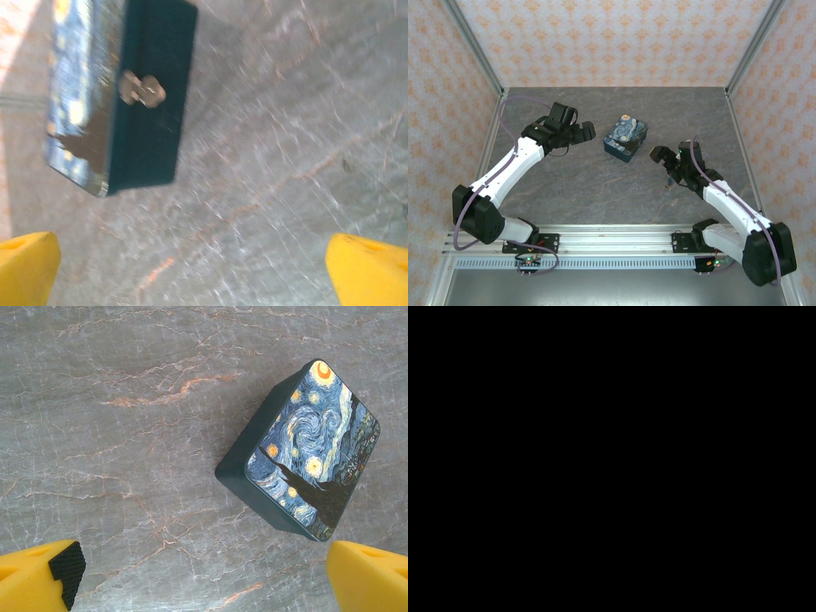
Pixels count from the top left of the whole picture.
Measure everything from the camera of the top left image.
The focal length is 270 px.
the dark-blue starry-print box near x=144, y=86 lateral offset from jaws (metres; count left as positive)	0.037
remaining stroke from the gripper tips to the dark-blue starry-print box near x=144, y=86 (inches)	5.4
